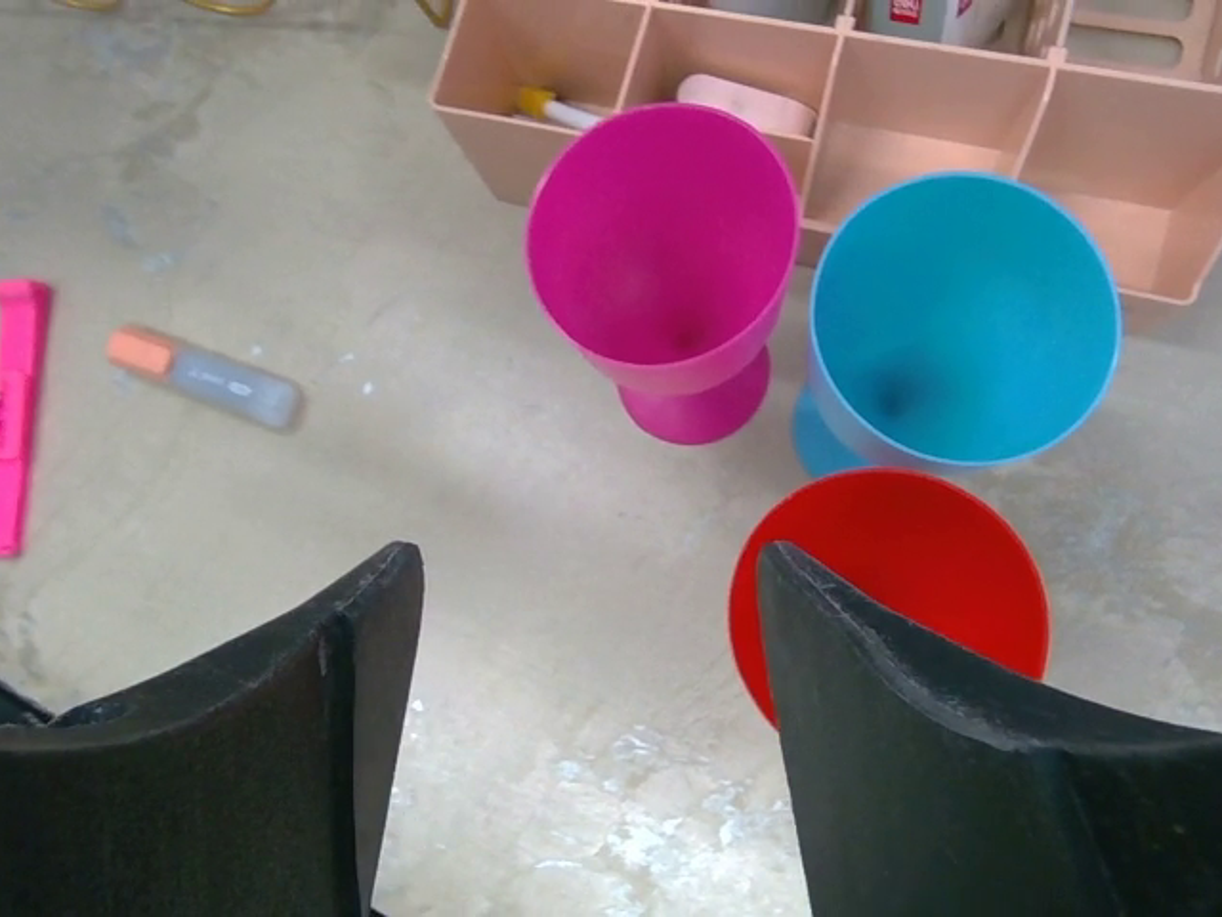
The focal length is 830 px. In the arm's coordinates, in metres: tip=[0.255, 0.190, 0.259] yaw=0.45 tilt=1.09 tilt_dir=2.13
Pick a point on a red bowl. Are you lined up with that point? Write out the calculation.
Red bowl: pixel (894, 526)
Spot straight below the gripper: (697, 597)
Error right in the image ≈ 0.068 m
Error up in the image ≈ 0.015 m
Image right, in the arm's axes = (cos(yaw), sin(yaw)) = (cos(0.45), sin(0.45)) = (0.900, 0.435)
Image up, in the arm's axes = (-sin(yaw), cos(yaw)) = (-0.435, 0.900)
Move = error right × image right + error up × image up = 0.068 × (0.900, 0.435) + 0.015 × (-0.435, 0.900) = (0.055, 0.043) m
Target = tip + move = (0.255, 0.190) + (0.055, 0.043) = (0.310, 0.233) m
Length of the move = √(0.055² + 0.043²) = 0.070 m
Lined up (within 0.02 m)? 0.070 ≥ 0.02, so no
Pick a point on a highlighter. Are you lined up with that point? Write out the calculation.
Highlighter: pixel (226, 383)
Spot straight below the gripper: (697, 597)
Error right in the image ≈ -0.245 m
Error up in the image ≈ 0.113 m
Image right, in the arm's axes = (cos(yaw), sin(yaw)) = (cos(0.45), sin(0.45)) = (0.900, 0.435)
Image up, in the arm's axes = (-sin(yaw), cos(yaw)) = (-0.435, 0.900)
Move = error right × image right + error up × image up = -0.245 × (0.900, 0.435) + 0.113 × (-0.435, 0.900) = (-0.270, -0.005) m
Target = tip + move = (0.255, 0.190) + (-0.270, -0.005) = (-0.015, 0.185) m
Length of the move = √((-0.270)² + (-0.005)²) = 0.270 m
Lined up (within 0.02 m)? 0.270 ≥ 0.02, so no
